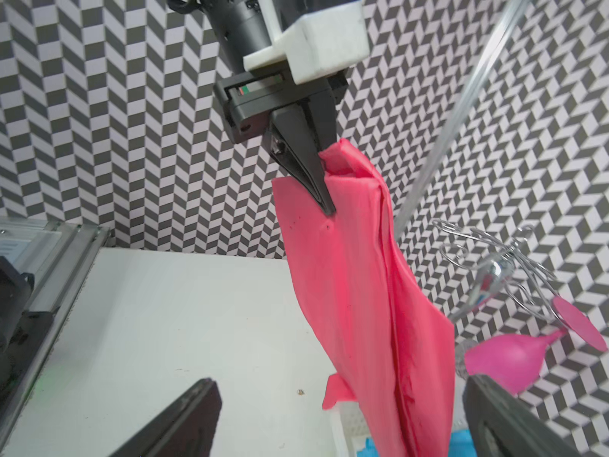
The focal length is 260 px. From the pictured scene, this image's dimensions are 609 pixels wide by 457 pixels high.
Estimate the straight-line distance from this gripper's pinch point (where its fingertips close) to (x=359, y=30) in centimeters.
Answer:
14.7

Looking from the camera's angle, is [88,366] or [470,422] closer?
[470,422]

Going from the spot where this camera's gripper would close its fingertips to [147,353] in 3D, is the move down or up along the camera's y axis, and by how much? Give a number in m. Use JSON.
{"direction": "down", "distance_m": 0.123}

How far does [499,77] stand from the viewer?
1.899 feet

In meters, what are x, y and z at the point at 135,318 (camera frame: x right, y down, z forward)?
(-0.276, 0.138, 0.428)

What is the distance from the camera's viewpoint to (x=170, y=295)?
48.6cm

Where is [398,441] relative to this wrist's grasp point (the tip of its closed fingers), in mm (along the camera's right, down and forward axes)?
(45, 60, 48)

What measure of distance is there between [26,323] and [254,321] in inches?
12.60

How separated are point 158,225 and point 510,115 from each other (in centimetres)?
80.6

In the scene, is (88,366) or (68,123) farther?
(68,123)

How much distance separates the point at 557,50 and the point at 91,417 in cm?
93.1

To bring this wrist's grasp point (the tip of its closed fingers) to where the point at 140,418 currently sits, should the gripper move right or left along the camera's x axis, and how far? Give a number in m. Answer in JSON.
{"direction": "left", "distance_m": 0.216}

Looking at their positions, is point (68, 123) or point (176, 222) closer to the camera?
point (68, 123)

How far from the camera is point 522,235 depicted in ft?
1.644

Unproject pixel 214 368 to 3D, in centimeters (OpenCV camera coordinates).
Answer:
(-14.1, 20.6, 40.5)

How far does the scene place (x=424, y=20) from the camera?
0.526 meters

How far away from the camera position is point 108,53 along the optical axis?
0.400 metres

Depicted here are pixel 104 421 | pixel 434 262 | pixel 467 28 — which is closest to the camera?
pixel 104 421

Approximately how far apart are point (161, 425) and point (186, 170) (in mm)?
515

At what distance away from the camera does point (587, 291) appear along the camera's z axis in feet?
1.302

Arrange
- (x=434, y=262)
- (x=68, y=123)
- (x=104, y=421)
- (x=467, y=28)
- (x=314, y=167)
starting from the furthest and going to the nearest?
(x=434, y=262) > (x=467, y=28) > (x=68, y=123) > (x=104, y=421) > (x=314, y=167)

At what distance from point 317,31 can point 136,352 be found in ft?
1.485

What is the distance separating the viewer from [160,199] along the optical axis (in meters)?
0.542

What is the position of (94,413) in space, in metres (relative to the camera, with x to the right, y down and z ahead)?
(-0.256, 0.210, 0.319)

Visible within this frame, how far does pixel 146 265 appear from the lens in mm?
525

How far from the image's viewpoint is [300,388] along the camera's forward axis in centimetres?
42.4

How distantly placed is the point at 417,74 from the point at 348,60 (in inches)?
22.57
